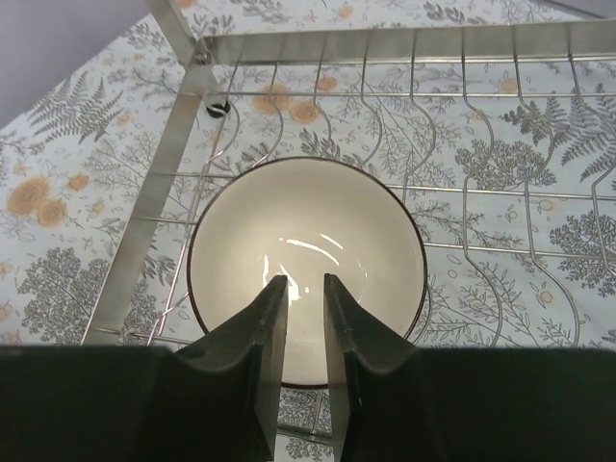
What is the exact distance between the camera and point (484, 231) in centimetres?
28.2

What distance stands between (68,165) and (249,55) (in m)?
0.221

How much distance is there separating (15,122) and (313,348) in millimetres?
466

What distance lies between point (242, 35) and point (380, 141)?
148 millimetres

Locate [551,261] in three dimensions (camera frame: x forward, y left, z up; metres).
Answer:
(0.265, -0.172, -0.018)

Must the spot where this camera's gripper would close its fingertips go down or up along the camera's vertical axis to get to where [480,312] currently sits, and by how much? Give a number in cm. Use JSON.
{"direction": "down", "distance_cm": 3.4}

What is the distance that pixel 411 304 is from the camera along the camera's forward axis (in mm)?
173

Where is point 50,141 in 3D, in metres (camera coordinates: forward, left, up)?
(0.407, 0.281, 0.102)

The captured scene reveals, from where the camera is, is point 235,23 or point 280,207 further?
point 235,23

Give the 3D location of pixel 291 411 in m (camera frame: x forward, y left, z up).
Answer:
(0.253, 0.012, -0.118)

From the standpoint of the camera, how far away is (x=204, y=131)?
37.3cm

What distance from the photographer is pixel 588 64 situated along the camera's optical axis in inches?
12.94

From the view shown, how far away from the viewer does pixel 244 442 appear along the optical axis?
0.064 m

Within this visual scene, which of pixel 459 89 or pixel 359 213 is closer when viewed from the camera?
pixel 359 213

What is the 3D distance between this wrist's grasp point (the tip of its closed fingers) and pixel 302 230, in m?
0.064

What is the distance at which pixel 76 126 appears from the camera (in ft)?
1.346

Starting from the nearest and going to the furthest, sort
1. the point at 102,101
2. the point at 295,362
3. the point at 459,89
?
the point at 295,362 → the point at 459,89 → the point at 102,101

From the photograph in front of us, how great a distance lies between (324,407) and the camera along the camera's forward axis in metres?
0.251

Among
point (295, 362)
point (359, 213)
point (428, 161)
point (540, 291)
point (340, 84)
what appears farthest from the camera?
point (340, 84)

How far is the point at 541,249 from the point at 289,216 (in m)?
0.190

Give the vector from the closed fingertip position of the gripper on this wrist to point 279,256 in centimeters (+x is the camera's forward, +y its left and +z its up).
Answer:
(5.8, 1.4, 0.8)

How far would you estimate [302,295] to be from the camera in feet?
0.656

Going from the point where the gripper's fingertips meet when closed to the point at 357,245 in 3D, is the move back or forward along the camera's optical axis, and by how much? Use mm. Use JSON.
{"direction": "forward", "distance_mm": 54}

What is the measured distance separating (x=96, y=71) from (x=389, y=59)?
35.0 cm

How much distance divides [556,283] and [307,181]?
19.0cm

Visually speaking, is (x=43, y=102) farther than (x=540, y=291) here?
Yes

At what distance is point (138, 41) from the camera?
456 millimetres
